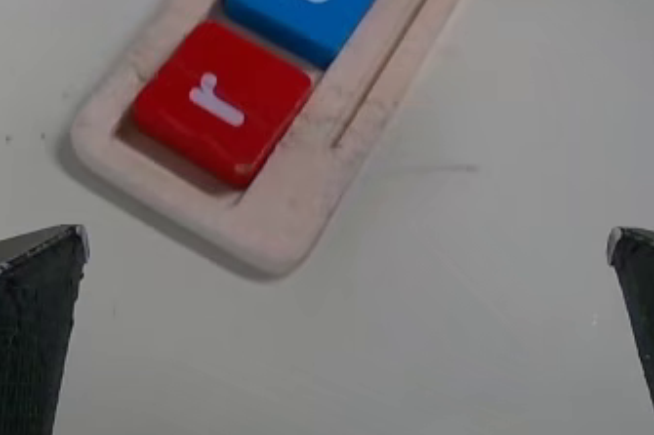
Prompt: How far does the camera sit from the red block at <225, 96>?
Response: 6.8 in.

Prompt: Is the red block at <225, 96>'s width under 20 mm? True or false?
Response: False.

